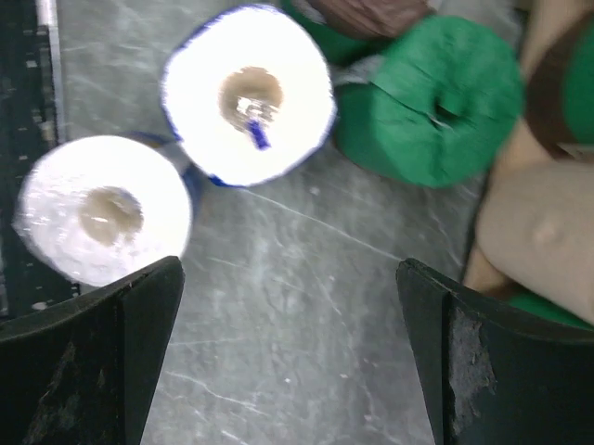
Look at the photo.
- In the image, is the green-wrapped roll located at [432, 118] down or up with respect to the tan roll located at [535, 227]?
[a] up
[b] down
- a
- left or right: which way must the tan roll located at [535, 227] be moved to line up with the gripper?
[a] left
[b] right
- a
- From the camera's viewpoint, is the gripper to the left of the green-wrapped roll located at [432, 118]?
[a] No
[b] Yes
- b
